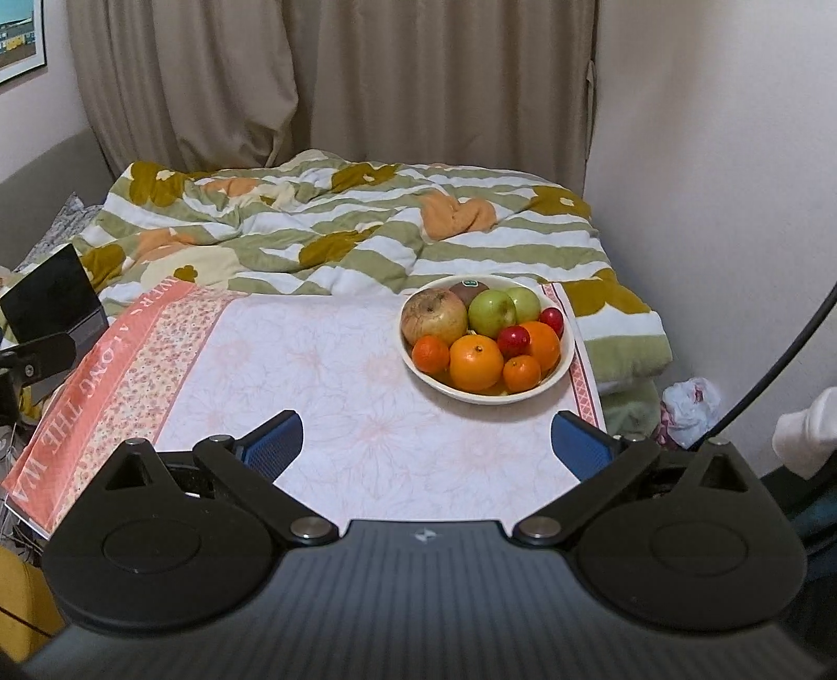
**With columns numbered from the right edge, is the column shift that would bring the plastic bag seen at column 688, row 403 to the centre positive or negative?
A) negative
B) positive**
B)

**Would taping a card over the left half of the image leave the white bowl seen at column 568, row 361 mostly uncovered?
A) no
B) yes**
B)

